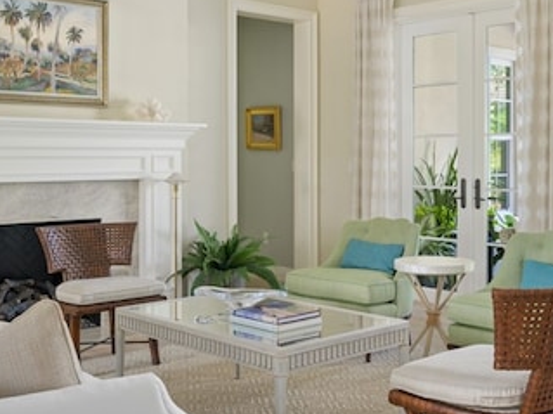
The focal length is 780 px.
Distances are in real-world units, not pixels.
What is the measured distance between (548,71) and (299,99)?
2526mm

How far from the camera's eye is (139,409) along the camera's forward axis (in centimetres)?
195

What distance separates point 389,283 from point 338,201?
2206mm

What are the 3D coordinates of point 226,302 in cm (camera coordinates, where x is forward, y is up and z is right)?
(400, -48, -26)

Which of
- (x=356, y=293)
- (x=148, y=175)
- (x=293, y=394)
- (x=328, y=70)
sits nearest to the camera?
(x=293, y=394)

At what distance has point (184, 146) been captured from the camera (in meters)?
5.88

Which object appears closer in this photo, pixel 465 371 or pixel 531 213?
pixel 465 371

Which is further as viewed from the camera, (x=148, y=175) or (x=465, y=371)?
(x=148, y=175)

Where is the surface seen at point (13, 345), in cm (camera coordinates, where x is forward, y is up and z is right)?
(192, -34, -64)

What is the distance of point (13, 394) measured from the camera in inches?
75.6

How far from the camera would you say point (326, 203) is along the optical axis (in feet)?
23.4

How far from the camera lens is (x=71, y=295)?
4.36 meters

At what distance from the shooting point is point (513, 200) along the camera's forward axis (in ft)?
19.2

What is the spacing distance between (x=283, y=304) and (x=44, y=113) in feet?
8.38

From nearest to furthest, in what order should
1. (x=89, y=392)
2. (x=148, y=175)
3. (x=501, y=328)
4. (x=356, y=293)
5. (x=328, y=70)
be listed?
(x=89, y=392) → (x=501, y=328) → (x=356, y=293) → (x=148, y=175) → (x=328, y=70)

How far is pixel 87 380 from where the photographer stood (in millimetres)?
2137

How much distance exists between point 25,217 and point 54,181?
30 centimetres

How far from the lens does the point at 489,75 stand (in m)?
5.96

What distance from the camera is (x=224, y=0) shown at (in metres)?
6.44

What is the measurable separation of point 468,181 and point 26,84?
3374 mm

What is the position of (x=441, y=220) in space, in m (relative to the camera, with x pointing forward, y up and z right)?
(6.34, -0.11, 1.35)

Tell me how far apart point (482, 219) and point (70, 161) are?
3.12 metres

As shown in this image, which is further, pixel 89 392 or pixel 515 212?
pixel 515 212
